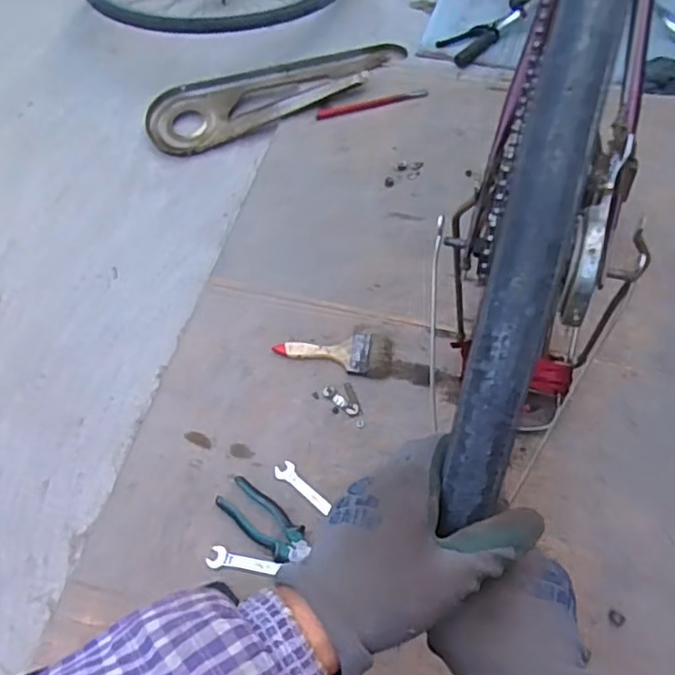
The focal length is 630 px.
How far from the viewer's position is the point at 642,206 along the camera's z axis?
1.027 meters

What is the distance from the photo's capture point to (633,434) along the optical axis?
0.903 m

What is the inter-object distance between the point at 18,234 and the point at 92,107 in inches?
14.51

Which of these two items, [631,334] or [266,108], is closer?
[631,334]

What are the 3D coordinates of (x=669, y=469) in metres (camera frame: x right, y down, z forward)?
(0.462, 0.184, 0.875)

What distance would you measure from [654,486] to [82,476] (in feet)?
2.696

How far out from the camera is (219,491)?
2.905 feet

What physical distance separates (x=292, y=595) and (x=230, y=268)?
854mm

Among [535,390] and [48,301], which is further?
[48,301]

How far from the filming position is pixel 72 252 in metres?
1.166

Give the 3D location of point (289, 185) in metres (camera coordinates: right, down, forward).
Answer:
(-0.092, -0.292, 1.210)

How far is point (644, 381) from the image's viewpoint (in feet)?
3.067

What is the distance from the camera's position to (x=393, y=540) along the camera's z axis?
0.325m

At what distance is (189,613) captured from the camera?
0.298 m

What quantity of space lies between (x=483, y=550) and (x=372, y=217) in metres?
0.877

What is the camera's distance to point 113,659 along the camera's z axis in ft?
0.943

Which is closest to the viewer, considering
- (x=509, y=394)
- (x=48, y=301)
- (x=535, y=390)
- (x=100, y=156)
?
(x=509, y=394)

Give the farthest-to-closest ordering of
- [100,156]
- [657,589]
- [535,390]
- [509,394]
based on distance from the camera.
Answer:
[100,156], [535,390], [657,589], [509,394]

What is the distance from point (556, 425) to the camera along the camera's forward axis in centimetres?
90.5

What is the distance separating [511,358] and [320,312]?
2.472ft

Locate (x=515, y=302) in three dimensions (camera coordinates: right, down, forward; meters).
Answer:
(0.083, -0.016, 0.294)

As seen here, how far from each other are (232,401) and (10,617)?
1.345 feet

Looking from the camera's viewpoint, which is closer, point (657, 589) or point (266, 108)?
point (657, 589)
